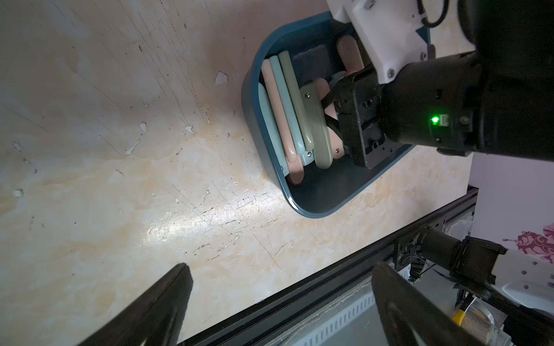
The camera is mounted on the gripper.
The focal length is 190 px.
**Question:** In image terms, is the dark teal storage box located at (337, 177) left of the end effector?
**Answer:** no

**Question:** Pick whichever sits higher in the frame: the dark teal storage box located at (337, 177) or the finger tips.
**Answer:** the dark teal storage box located at (337, 177)

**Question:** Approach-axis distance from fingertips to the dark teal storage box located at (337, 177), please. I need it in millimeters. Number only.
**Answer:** 144

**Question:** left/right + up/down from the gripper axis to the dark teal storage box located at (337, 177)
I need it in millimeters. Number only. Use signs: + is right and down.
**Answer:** (73, 28)

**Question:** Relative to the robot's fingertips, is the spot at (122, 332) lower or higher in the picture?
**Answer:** lower

